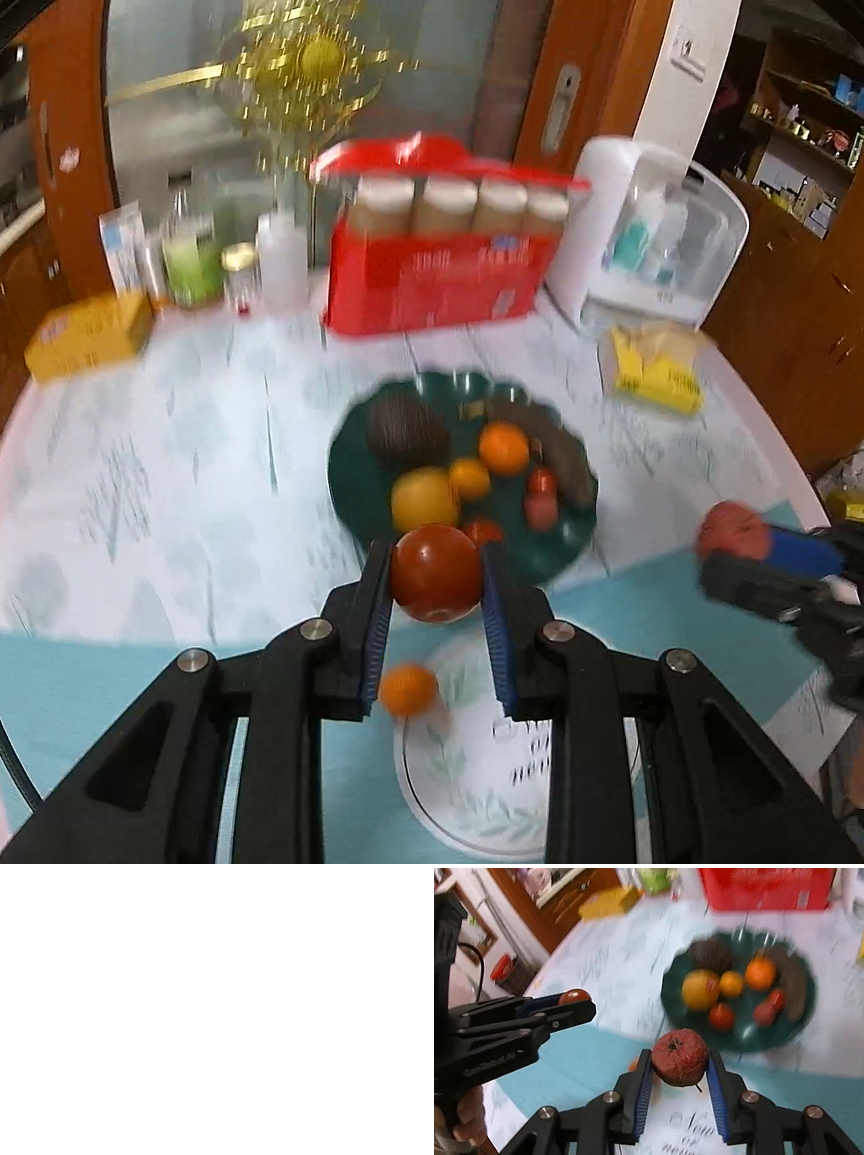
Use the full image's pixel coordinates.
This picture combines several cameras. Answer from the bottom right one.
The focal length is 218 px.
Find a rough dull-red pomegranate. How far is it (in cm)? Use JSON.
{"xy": [680, 1062], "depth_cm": 10.3}
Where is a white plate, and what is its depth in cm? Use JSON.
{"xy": [682, 1153], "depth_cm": 21.8}
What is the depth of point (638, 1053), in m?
0.32
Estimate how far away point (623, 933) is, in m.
0.52
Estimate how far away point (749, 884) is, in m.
0.37
